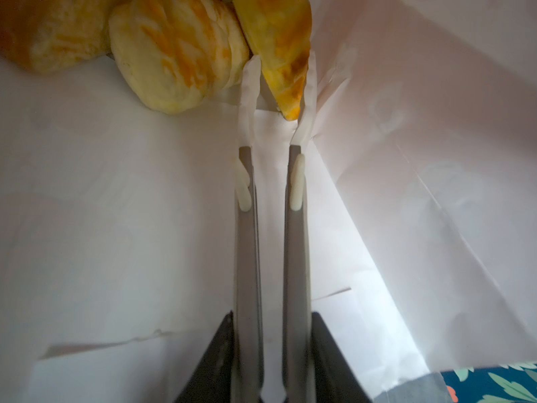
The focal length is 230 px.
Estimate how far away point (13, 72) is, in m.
0.119
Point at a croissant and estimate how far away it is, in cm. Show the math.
Pixel: (179, 46)
Edge pixels: (119, 70), (239, 24)
Size in pixels = √((239 − 119)² + (70 − 24)²) = 129 px
True size ≈ 8.0 cm
Distance from the camera = focal length × true size / size in pixels = 230 × 8.0 / 129 = 14.3 cm
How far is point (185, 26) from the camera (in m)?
0.133
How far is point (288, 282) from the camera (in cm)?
8.9
